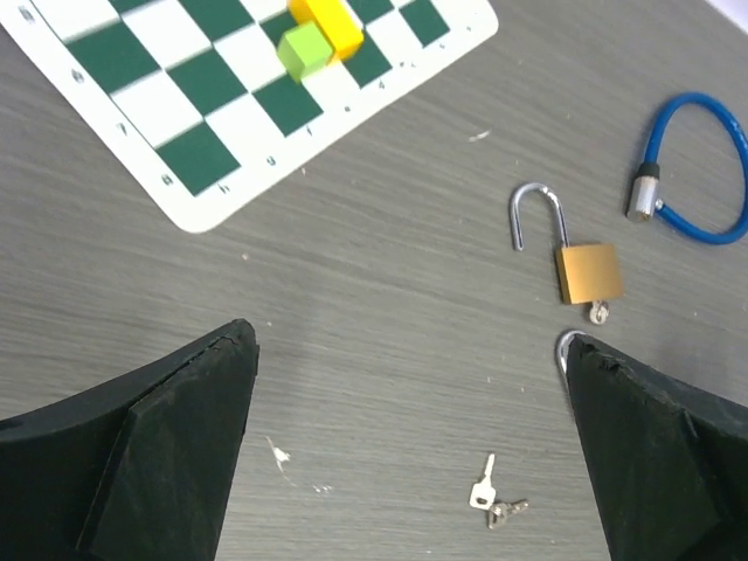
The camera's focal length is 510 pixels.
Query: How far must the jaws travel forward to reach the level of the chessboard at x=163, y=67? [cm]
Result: roughly 22.2 centimeters
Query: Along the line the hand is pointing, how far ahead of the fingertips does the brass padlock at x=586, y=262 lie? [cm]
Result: roughly 21.8 centimeters
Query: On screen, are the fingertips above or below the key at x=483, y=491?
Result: above
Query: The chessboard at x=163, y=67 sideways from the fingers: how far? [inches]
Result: left: 6.3 inches
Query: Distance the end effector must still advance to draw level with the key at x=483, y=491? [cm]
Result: roughly 4.1 centimeters
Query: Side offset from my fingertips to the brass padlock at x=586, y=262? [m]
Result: right: 0.145 meters
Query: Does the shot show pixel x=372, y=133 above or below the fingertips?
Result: above
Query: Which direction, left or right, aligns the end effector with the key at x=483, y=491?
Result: right
